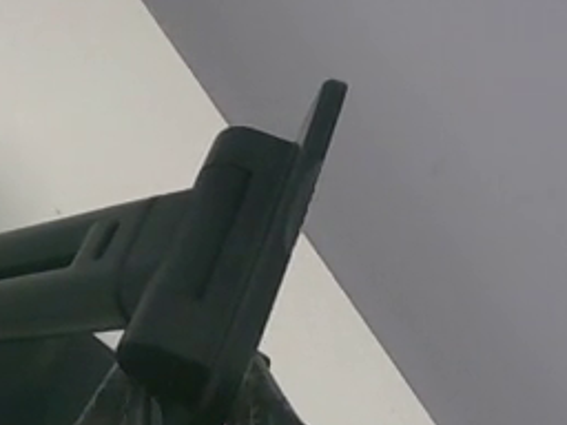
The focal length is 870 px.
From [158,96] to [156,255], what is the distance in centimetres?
16.6

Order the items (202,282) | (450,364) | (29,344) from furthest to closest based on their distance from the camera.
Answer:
(450,364), (29,344), (202,282)

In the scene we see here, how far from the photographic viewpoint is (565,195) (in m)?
0.334

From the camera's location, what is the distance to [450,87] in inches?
13.10

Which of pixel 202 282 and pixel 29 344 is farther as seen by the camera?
pixel 29 344

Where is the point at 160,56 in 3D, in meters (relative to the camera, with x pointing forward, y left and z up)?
(0.304, 0.044, 0.054)

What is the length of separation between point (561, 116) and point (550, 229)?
4.7cm

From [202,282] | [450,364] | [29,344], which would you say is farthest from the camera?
[450,364]

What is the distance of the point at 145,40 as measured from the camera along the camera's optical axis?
0.989 feet

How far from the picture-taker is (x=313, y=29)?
0.344 metres

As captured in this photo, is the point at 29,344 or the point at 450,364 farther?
the point at 450,364

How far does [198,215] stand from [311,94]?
0.231 metres

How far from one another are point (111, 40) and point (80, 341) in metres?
0.109

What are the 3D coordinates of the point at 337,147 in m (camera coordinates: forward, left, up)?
(0.366, -0.022, 0.027)

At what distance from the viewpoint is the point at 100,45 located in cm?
28.5

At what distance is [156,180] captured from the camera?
28.2 centimetres

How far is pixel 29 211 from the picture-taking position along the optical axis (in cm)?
24.2

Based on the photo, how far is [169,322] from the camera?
121mm

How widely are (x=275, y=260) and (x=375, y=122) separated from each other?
23.0cm

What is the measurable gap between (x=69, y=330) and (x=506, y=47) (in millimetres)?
218

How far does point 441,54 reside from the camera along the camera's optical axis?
1.075ft

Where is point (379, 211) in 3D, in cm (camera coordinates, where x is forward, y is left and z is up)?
(37.2, -4.0, 0.0)
